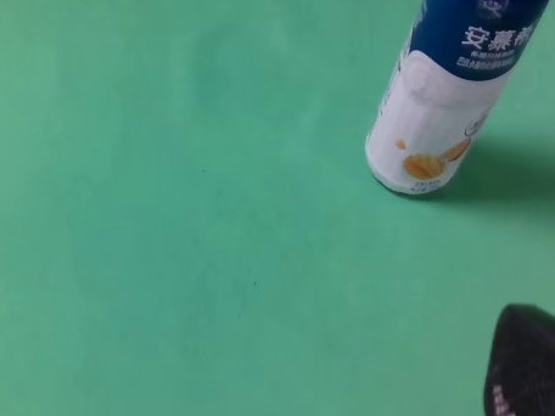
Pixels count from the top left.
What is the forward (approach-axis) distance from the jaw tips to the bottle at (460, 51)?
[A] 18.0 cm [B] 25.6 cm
A
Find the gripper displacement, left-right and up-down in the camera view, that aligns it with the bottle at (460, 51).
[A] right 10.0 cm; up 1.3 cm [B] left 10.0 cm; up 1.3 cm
A
